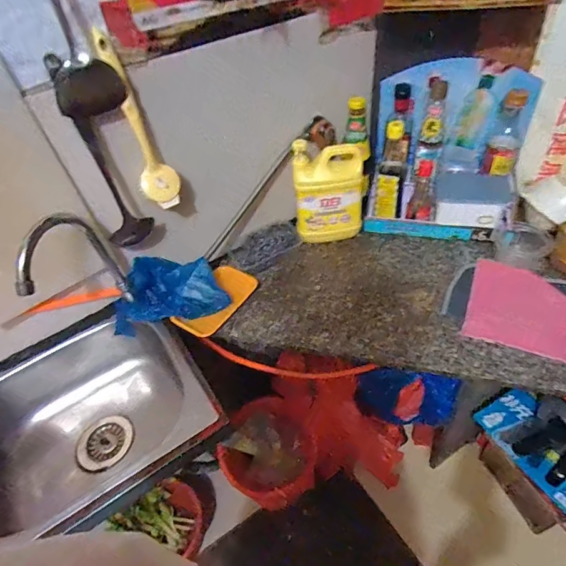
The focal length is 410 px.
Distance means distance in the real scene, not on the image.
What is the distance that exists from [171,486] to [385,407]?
0.65 m

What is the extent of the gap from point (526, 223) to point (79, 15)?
0.87 metres

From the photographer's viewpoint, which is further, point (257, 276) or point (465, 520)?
point (465, 520)

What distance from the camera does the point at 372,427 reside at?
1.10m

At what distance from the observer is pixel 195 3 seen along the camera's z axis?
0.60 m

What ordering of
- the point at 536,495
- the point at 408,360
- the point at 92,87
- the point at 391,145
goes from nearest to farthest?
the point at 92,87 < the point at 408,360 < the point at 391,145 < the point at 536,495

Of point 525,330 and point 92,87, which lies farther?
point 525,330

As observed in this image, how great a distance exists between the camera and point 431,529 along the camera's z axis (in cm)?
124.9

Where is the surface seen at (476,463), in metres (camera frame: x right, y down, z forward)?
(0.600, 0.560, 1.260)

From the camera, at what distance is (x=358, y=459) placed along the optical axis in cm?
110.0

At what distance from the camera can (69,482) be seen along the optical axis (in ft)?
2.54

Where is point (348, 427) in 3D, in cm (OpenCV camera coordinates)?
(18.1, 39.7, 111.6)

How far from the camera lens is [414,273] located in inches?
34.17

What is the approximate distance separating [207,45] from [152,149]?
185 millimetres

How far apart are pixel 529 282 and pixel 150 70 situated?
2.527 feet

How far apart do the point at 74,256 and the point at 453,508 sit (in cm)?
127.3

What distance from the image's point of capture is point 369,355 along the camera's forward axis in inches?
29.34

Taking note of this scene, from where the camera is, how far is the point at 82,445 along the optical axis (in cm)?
81.1

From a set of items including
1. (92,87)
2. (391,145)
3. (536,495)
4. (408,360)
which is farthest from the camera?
(536,495)

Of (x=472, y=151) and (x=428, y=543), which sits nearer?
(x=472, y=151)

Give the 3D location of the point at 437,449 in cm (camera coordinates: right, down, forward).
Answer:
(49.2, 53.0, 129.5)

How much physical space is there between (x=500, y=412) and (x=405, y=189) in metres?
0.61

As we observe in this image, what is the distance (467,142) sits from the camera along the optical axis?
901mm
